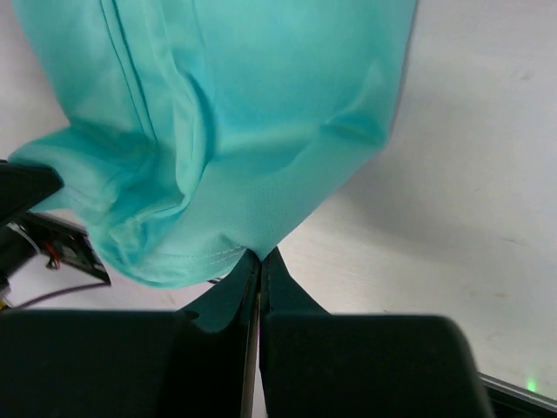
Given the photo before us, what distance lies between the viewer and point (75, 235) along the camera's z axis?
414 millimetres

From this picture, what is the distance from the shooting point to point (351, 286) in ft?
0.93

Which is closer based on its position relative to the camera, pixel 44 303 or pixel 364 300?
pixel 364 300

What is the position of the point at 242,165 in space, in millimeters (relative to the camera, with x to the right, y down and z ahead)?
(-22, -29, 207)

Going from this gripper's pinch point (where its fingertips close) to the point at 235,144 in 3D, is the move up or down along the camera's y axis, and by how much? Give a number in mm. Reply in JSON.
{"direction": "up", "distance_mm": 60}

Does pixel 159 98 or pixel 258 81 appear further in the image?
pixel 159 98

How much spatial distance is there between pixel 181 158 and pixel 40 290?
2.021ft

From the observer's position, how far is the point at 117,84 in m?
0.22

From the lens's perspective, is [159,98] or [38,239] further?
[38,239]

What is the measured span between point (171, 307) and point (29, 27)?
0.34 metres

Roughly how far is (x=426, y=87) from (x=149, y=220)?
17.2 cm

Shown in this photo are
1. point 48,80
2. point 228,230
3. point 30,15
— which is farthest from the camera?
point 48,80

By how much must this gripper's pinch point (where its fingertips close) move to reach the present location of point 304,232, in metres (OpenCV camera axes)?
(0.026, -0.002, 0.111)

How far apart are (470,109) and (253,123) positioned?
0.11 meters

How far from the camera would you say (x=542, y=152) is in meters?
0.16

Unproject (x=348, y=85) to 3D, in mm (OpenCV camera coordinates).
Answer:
(35, -64, 168)

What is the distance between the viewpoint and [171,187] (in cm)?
22.6

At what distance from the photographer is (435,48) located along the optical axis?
148 millimetres

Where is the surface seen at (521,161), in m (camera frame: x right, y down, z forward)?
(0.119, -0.026, 0.166)

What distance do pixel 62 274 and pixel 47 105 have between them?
0.36 metres

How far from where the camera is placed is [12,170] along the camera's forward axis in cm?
18.8

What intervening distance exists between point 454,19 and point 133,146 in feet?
0.67

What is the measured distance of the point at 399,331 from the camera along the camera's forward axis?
1.29 inches

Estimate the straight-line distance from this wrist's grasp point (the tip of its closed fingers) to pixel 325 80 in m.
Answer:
0.09

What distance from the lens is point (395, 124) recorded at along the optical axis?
17.8 centimetres

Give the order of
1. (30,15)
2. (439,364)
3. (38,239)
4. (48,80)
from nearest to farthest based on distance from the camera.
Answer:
1. (439,364)
2. (30,15)
3. (48,80)
4. (38,239)

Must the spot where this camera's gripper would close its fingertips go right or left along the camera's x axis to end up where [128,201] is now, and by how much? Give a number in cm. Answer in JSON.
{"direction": "left", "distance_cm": 8.9}
